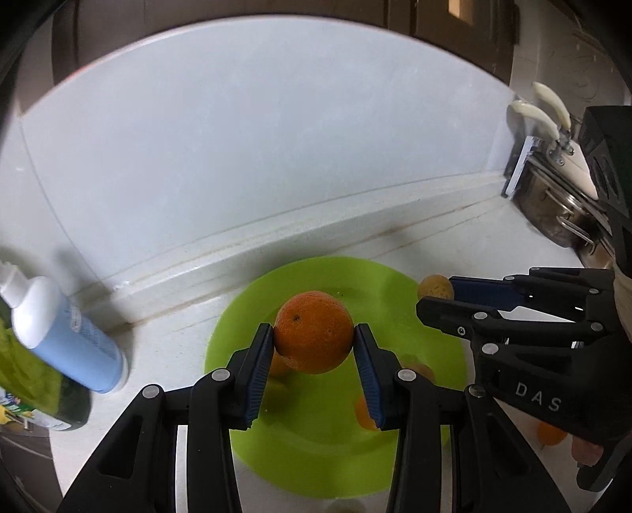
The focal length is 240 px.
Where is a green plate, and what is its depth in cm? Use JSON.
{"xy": [308, 446], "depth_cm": 14.2}
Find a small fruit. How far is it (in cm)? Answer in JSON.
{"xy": [435, 285], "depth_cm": 13.7}
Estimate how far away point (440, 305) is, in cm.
12.0
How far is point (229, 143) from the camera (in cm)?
16.1
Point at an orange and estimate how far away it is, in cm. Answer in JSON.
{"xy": [312, 324], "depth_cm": 10.5}
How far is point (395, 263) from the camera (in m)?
0.273
